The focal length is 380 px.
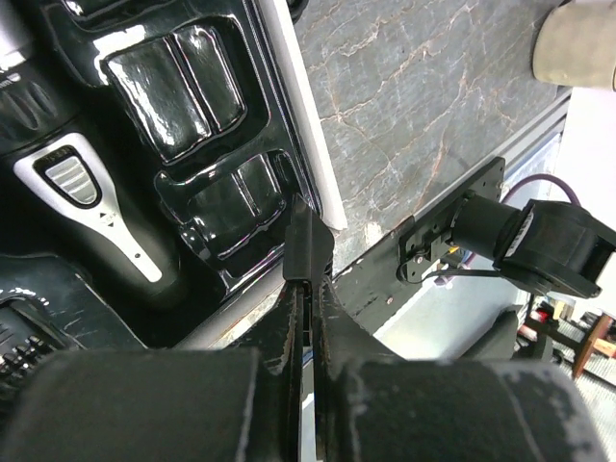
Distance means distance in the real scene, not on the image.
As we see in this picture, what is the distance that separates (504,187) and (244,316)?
1.451 feet

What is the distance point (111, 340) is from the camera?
0.16m

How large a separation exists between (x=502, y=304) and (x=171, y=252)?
0.71 meters

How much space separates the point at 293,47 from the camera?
0.16 m

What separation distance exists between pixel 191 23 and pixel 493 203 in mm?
361

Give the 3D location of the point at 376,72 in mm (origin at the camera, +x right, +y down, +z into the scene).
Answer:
(47, -119, 280)

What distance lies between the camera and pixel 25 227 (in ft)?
0.43

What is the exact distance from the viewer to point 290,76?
16.5 centimetres

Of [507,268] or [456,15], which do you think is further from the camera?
[507,268]

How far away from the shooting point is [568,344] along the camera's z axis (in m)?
3.04

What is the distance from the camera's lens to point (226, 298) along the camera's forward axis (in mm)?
195

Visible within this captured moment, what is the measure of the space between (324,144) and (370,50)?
0.12 metres

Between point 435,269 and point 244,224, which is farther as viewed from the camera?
point 435,269

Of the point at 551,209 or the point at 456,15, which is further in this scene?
the point at 551,209

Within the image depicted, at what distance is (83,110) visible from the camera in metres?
0.13

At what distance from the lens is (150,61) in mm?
137

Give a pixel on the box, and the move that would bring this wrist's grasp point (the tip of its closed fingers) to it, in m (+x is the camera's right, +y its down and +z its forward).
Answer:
(313, 183), offset (0.002, -0.045, 0.051)

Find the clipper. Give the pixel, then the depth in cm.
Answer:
(83, 188), 13.4 cm

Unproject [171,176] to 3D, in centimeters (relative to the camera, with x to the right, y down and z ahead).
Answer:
(-5.9, -2.3, 15.6)
